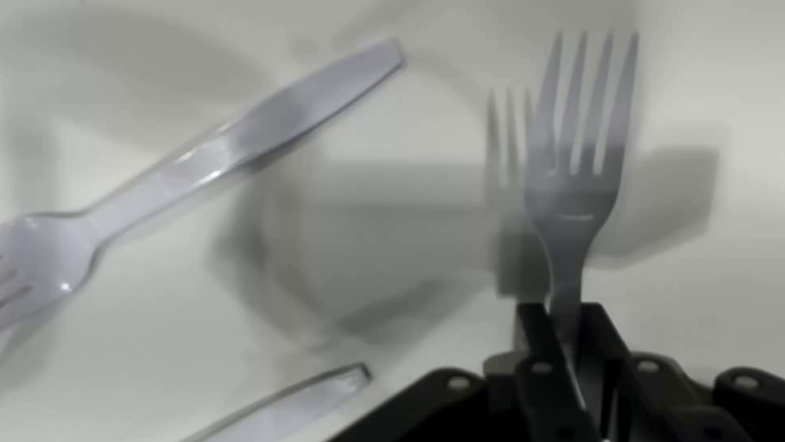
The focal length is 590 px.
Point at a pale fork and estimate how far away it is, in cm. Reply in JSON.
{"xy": [570, 191], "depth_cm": 18.1}
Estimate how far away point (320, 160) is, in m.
0.178
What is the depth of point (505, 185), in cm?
18.9
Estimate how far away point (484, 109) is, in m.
0.179
